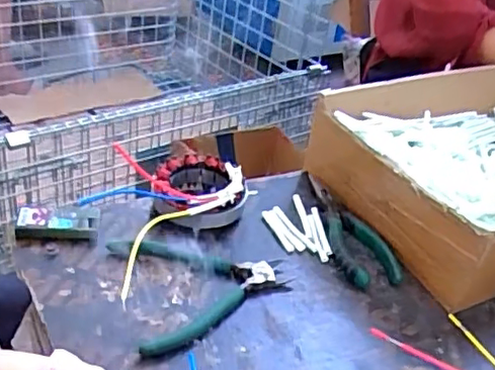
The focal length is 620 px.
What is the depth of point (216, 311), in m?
0.494
